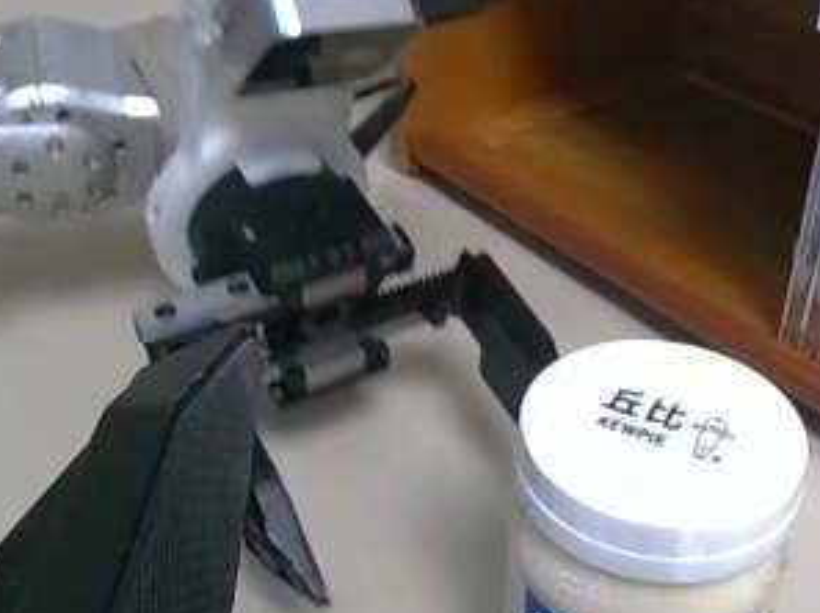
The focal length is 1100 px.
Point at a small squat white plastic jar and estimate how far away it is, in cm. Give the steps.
Pixel: (661, 462)
Edge pixels: (512, 569), (774, 591)
Apparent span = sqrt((774 - 512)**2 + (591 - 569)**2) = 263 px
True span ~ 5.0 cm
Distance from the camera = focal length * true span / apparent span = 1100 * 5.0 / 263 = 20.9 cm
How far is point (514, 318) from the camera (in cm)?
30.9
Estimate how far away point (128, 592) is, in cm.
7.2
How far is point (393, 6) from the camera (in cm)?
24.6
